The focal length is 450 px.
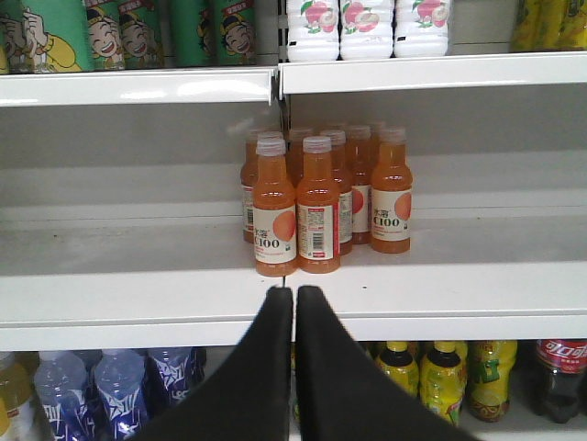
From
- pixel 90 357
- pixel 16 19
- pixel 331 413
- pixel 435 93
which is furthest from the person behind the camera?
pixel 435 93

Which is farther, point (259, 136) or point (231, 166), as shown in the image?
point (231, 166)

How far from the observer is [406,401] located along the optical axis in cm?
6.9

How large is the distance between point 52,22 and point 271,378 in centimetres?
53.6

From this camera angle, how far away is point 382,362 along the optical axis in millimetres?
675

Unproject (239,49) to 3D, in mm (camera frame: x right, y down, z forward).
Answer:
(-83, -248, 720)

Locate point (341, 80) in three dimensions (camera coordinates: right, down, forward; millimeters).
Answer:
(50, -128, 463)

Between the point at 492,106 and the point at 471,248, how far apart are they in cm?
26.7

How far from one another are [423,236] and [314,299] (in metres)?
0.72

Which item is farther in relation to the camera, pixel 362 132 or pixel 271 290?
pixel 362 132

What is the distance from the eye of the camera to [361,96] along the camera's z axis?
821 millimetres

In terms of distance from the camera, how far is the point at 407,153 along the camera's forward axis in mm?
848

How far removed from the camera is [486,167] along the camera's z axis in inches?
33.35

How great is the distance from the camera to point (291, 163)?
670 mm

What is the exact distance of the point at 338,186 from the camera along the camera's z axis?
0.69 m

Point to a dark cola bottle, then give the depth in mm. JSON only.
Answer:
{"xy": [558, 377], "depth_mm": 736}

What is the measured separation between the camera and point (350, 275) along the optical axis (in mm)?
663

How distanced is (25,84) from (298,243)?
39.2cm
